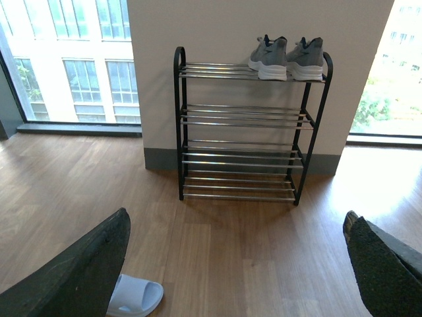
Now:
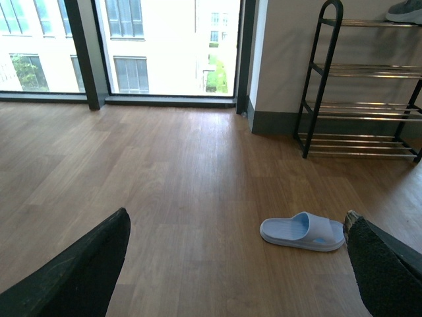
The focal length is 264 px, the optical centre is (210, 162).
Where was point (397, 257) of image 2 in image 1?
on the gripper
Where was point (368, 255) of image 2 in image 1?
on the gripper
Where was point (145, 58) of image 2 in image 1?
hidden
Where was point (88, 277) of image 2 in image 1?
on the gripper
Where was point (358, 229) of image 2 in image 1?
on the gripper
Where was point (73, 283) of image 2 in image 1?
on the gripper
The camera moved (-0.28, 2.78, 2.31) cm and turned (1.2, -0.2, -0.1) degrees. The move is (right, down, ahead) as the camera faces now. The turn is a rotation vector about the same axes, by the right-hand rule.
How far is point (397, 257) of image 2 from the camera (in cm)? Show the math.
Match in image 1: it moves with the camera, so can't triangulate
Depth ~ 7.4 cm
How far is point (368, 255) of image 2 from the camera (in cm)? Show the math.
Match in image 1: it moves with the camera, so can't triangulate
Depth ~ 8.4 cm
